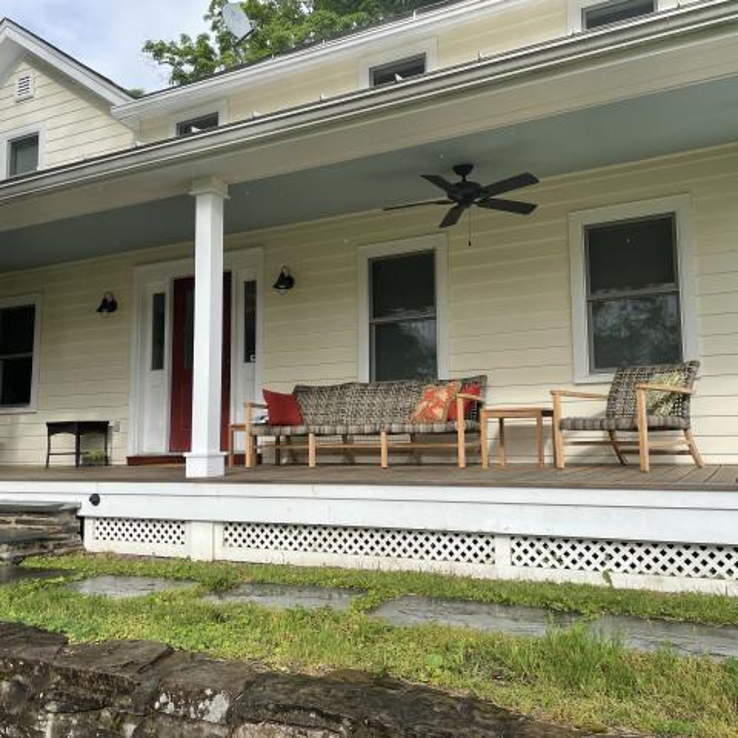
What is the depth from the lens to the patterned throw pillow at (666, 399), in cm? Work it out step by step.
Edge pixels: (666, 372), (666, 416)
True span parallel to the image plane ≈ 27.9 cm
Span in the image = 416 − 372 = 44 px
Focal length ≈ 730 px
Depth = focal length × true span / span in the image = 730 × 27.9 / 44 = 462.9 cm
